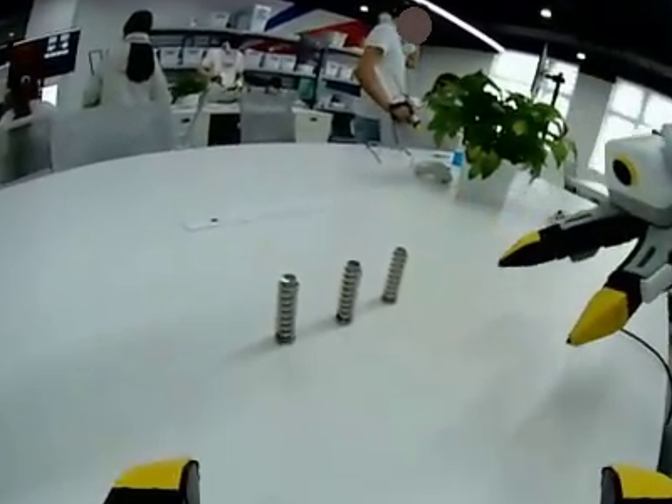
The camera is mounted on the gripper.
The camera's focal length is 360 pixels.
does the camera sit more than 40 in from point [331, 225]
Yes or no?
no

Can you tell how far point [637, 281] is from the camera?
6.8 in

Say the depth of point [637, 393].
9.8 in

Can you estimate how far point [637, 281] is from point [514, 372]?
5.7 in

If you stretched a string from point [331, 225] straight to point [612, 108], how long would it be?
240.4 in

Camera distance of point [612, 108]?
163.0 in

